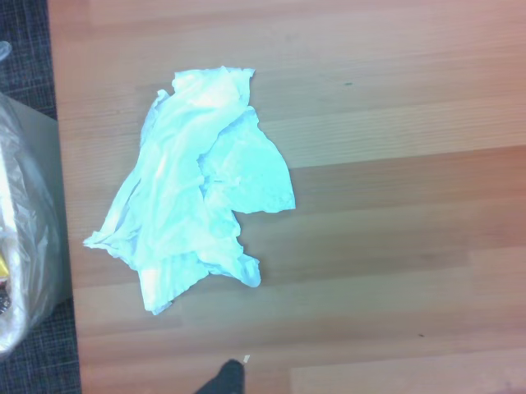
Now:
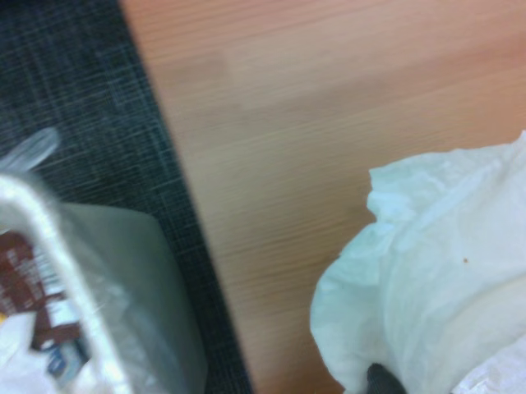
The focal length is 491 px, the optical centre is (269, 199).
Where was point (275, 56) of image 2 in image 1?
[112, 14]
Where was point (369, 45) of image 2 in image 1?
[169, 15]
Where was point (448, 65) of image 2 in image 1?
[215, 34]
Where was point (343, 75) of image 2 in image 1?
[152, 32]
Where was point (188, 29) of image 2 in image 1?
out of view
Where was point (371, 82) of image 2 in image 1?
[168, 38]
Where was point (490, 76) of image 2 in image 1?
[239, 44]
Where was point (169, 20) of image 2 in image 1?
out of view
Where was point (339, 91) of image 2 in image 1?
[148, 41]
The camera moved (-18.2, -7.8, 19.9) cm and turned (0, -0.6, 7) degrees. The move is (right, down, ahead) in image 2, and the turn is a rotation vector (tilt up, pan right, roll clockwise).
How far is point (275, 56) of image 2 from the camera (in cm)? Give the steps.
Match in image 1: (112, 14)
Lens distortion: small
Corrected for the turn = (112, 14) rotated by (0, 0.6, -7) degrees = (96, 35)
Parallax in x = 96 - 275 = -179 px
Pixels from centre = 96 - 269 = -173 px
Depth = (focal length × move right - pixels from centre × move ahead) / parallax = (491 × (-18.2) - (-173) × 19.9) / (-179) = (-8936.2 - (-3442.7)) / (-179) = -5493.5 / (-179) = 30.7 cm
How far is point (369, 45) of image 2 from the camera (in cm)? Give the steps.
Match in image 1: (169, 15)
Lens distortion: small
Corrected for the turn = (169, 15) rotated by (0, 0.6, -7) degrees = (153, 29)
Parallax in x = 153 - 369 = -216 px
Pixels from centre = 153 - 269 = -116 px
Depth = (focal length × move right - pixels from centre × move ahead) / parallax = (491 × (-18.2) - (-116) × 19.9) / (-216) = (-8936.2 - (-2308.4)) / (-216) = -6627.8 / (-216) = 30.7 cm
